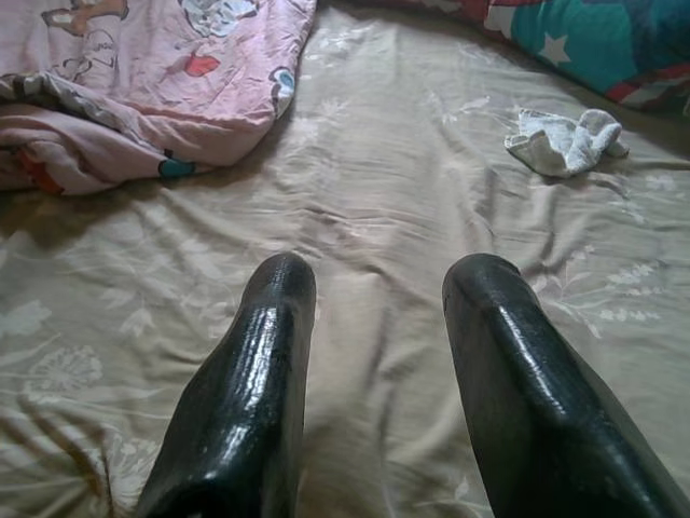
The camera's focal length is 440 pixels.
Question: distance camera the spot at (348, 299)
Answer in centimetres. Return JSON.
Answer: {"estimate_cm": 41.6}

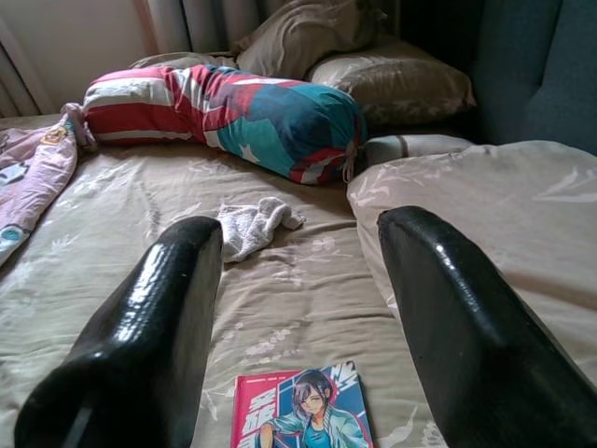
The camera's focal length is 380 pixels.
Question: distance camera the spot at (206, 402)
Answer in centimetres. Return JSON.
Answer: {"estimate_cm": 41.9}

